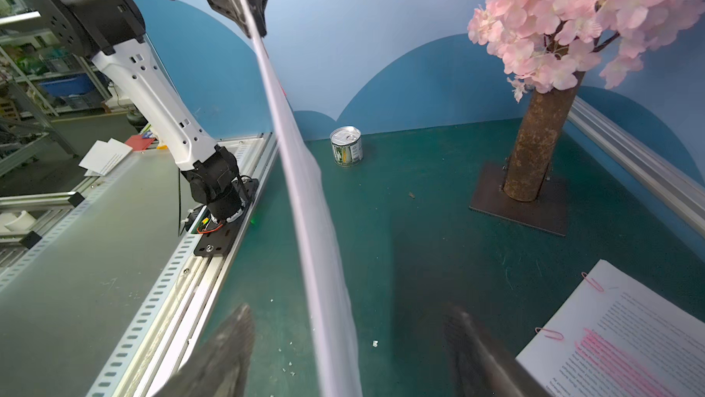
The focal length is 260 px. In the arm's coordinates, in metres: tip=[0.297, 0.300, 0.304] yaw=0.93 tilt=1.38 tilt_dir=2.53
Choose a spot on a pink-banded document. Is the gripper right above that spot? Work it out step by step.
Pink-banded document: at (622, 350)
Spot straight below the gripper: below the image
Error right in the image ~ 0.302 m
Error up in the image ~ 0.084 m
Image right, in the arm's axes = (cos(yaw), sin(yaw)) = (cos(0.93), sin(0.93)) = (0.598, 0.802)
Image up, in the arm's axes = (-sin(yaw), cos(yaw)) = (-0.802, 0.598)
Move = error right * image right + error up * image up = 0.302 * (0.598, 0.802) + 0.084 * (-0.802, 0.598) = (0.113, 0.292) m
Target = tip + move = (0.297, 0.300) + (0.113, 0.292) = (0.410, 0.592) m
Length of the move = sqrt(0.113**2 + 0.292**2) = 0.313 m
Lined up (within 0.02 m)? 0.313 >= 0.02, so no
